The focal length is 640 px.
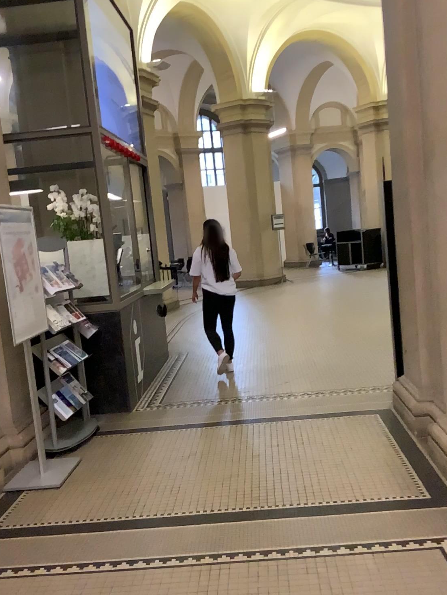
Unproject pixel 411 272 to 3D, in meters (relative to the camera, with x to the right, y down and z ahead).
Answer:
(1.33, -0.18, 4.53)

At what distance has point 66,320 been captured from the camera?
191 inches

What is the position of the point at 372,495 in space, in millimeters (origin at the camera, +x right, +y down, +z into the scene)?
(814, 1085, 3501)

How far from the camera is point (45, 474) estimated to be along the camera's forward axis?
168 inches

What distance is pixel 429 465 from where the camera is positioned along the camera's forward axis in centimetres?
387

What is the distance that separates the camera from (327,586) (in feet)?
8.81

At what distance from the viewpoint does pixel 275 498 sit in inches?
141

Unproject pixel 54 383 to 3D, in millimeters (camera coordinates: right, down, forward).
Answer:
(-1227, 630, 4680)

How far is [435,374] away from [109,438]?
2449 millimetres

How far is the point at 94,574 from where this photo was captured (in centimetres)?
297

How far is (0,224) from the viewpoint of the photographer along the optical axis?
4.11 meters

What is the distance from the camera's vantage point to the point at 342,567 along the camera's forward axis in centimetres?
281

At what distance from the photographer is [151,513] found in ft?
11.7
